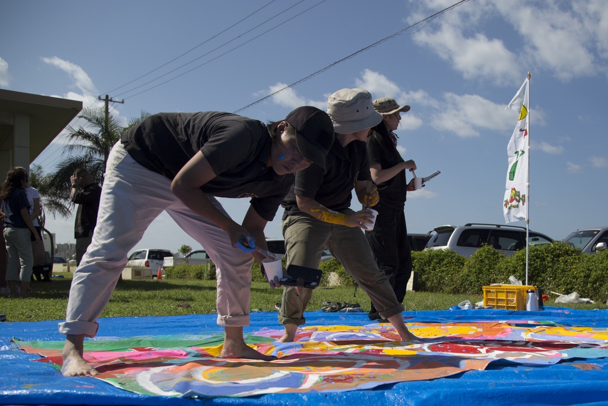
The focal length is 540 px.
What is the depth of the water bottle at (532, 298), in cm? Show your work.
Edges: (532, 289), (532, 311)
True span ≈ 25.2 cm
Span in the image = 311 - 289 = 22 px
Distance = focal length × true span / span in the image = 540 × 25.2 / 22 = 618.5 cm
